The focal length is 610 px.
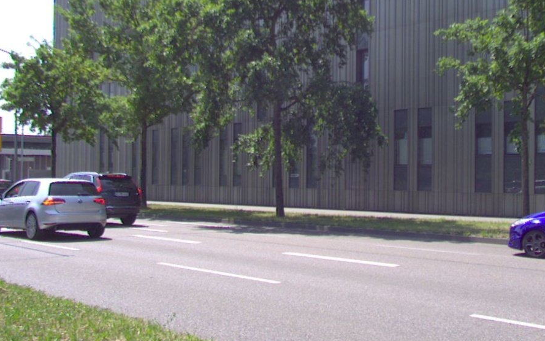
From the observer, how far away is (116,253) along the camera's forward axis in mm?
12389

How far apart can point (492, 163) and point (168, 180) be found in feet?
76.7

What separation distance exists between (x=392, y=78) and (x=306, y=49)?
6778 millimetres

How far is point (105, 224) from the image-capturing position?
600 inches

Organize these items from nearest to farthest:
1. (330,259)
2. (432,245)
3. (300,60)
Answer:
1. (330,259)
2. (432,245)
3. (300,60)

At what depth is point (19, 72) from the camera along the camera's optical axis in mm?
34993

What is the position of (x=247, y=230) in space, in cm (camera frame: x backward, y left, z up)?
(-2134, 82, -201)

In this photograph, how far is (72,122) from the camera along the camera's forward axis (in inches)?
1396

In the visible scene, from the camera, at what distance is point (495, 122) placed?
2422 centimetres

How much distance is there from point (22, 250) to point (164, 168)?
94.4 ft

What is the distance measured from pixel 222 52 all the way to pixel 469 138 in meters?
10.8

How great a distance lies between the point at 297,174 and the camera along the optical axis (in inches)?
1272

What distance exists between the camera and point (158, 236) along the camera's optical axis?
694 inches

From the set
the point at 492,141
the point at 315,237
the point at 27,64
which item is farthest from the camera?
the point at 27,64

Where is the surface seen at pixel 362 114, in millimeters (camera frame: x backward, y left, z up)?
(-21100, -3152, 1899)

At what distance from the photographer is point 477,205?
2489cm

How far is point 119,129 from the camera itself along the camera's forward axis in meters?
38.4

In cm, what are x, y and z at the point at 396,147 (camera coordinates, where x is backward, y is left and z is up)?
(-2803, -579, 104)

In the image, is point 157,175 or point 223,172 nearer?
point 223,172

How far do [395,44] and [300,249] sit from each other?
16.6 metres

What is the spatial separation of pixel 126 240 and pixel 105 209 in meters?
1.00

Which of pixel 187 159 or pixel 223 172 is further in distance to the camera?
pixel 187 159
